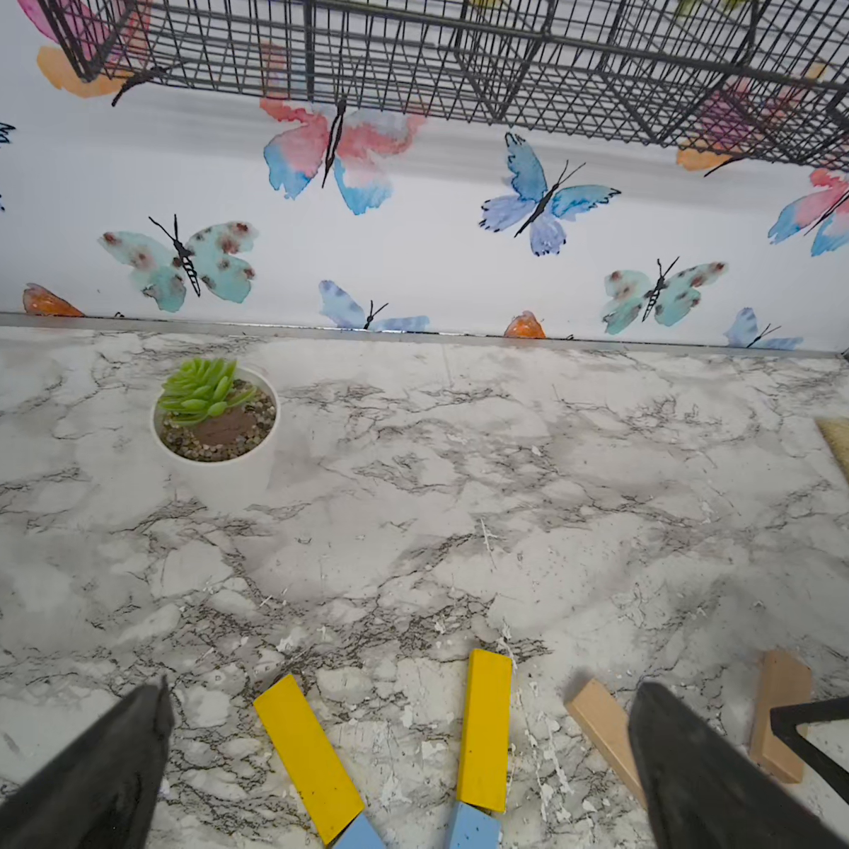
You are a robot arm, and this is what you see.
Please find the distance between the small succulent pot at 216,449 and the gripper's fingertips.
~281 mm
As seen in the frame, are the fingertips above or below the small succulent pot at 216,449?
below
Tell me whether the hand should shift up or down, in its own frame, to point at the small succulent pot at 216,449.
down
